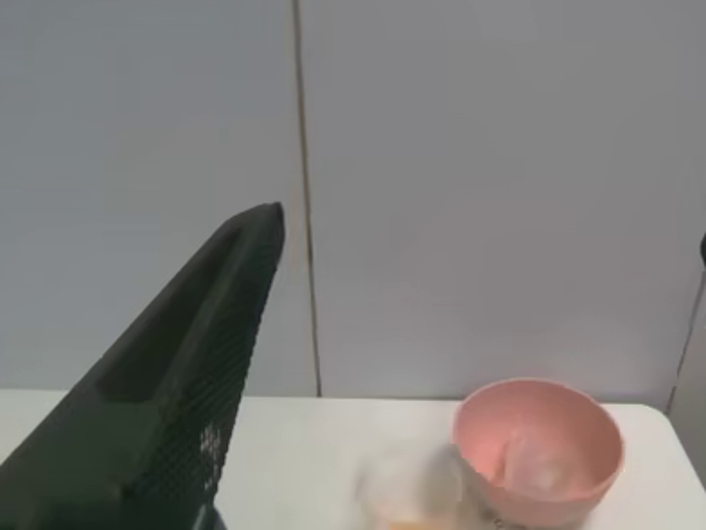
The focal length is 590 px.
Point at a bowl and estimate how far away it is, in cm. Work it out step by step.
Location: (532, 421)
Endpoints: (460, 453), (622, 453)
Apparent size = 622 - 460 = 162 px
True size: about 14.5 cm
Depth = focal length * true size / apparent size = 590 * 14.5 / 162 = 52.8 cm
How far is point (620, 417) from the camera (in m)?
0.651
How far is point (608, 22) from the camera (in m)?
0.499
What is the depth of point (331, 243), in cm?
57.4
